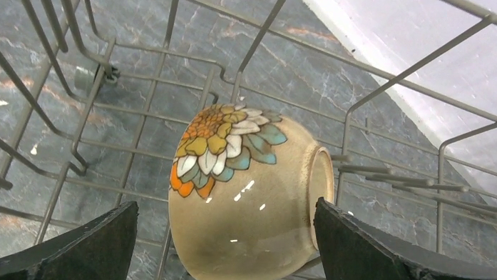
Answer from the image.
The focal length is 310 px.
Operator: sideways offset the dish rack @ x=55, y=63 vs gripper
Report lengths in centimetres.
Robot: The horizontal offset in the image from the tool tip to the dish rack @ x=55, y=63 is 10.0 cm to the left.
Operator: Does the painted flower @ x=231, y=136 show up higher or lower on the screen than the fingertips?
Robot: The painted flower @ x=231, y=136 is higher in the camera image.
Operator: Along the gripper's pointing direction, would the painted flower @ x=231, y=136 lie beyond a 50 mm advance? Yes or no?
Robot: no
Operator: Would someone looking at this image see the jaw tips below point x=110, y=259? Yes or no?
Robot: No.
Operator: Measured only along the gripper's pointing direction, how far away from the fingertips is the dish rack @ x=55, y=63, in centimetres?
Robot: Projected onto the approach axis, the distance from the fingertips to the dish rack @ x=55, y=63 comes to 8.0 cm.
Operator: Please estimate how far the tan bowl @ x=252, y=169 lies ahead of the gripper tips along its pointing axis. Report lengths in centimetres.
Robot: The approach depth from the fingertips to the tan bowl @ x=252, y=169 is about 1.1 cm.
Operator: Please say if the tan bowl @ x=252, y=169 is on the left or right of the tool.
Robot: To line up with the tan bowl @ x=252, y=169, the gripper must shift right.
